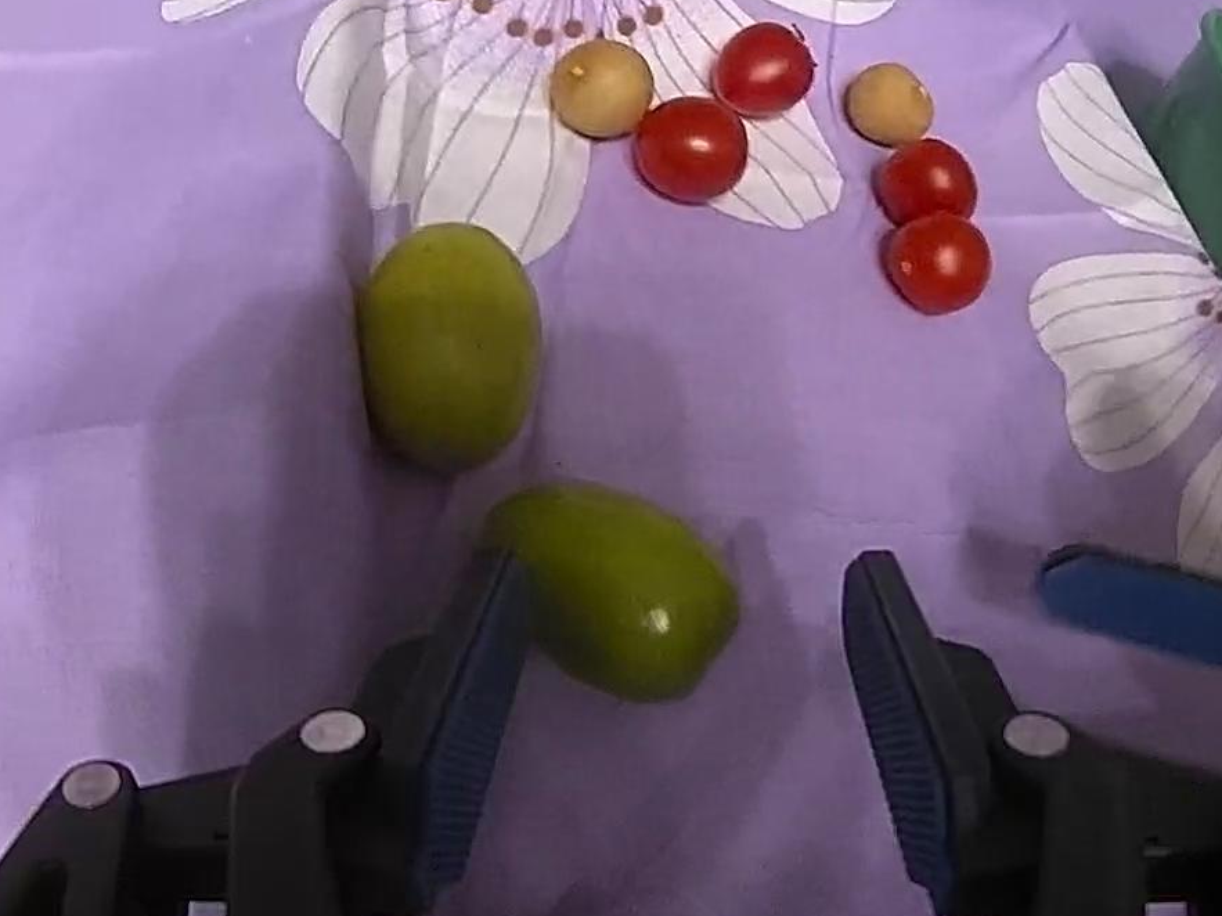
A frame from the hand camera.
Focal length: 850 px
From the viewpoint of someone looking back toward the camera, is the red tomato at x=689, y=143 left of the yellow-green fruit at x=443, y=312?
yes

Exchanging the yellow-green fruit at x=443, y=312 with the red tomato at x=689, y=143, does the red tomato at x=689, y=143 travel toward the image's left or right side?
left

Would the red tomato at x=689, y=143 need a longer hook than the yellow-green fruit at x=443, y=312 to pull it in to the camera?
yes

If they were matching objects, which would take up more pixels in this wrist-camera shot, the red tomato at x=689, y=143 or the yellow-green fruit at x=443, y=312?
the yellow-green fruit

